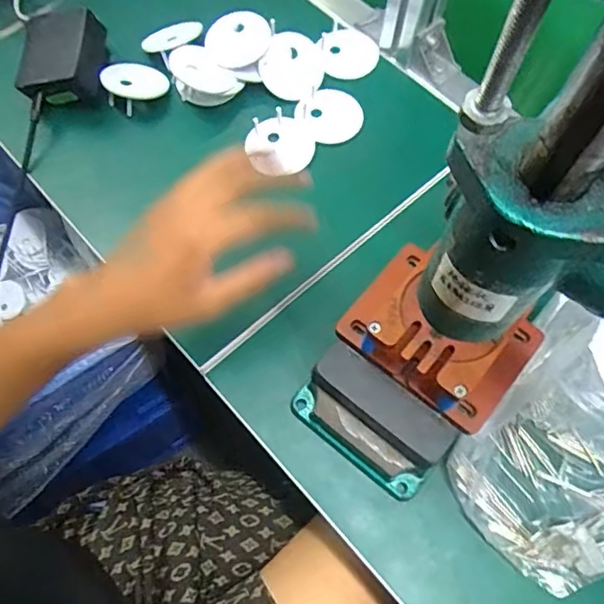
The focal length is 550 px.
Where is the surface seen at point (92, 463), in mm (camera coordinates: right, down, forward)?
(-315, 244, 801)

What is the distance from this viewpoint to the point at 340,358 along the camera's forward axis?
36.6 centimetres

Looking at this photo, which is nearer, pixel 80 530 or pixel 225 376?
pixel 225 376

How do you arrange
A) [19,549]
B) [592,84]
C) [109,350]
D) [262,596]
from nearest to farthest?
[592,84] → [19,549] → [262,596] → [109,350]

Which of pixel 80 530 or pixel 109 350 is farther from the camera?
pixel 109 350

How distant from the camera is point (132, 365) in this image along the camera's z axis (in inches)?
25.37

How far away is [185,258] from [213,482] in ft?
1.007

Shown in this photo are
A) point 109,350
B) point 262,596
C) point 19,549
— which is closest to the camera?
point 19,549

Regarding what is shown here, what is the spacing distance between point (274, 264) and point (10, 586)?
10.42 inches

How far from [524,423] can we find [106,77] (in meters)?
0.463

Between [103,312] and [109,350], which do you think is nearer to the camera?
[103,312]

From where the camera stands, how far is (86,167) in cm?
54.1

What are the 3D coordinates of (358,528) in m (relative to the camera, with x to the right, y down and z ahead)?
(0.040, 0.161, 0.382)

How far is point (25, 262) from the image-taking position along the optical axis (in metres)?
0.859

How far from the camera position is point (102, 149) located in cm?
53.0

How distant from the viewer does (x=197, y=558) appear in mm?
486

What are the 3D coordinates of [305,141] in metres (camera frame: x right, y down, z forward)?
(0.003, -0.146, 0.505)

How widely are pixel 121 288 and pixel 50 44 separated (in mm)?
281

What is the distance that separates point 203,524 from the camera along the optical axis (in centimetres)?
51.2

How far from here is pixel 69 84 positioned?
19.03 inches

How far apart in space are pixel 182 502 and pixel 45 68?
0.423 m

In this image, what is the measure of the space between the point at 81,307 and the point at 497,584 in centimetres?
33.2

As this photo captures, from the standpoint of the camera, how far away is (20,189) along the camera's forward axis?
0.795 metres
